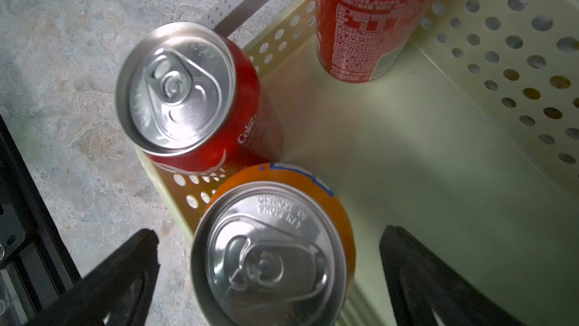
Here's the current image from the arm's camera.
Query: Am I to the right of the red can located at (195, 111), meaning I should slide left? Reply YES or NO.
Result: YES
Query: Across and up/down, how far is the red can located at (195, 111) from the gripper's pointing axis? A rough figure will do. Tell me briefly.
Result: Move 0.03 m to the left and 0.05 m up.
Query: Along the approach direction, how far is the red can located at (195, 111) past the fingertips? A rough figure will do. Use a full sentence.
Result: For the fingertips to be even with the red can located at (195, 111), the arm must advance 0.03 m.
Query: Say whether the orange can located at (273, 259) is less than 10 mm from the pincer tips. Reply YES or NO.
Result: NO
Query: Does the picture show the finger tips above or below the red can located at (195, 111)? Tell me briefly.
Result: The finger tips appear below the red can located at (195, 111) in the picture.
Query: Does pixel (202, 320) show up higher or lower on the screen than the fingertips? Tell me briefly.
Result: Pixel (202, 320) is lower in the shot.
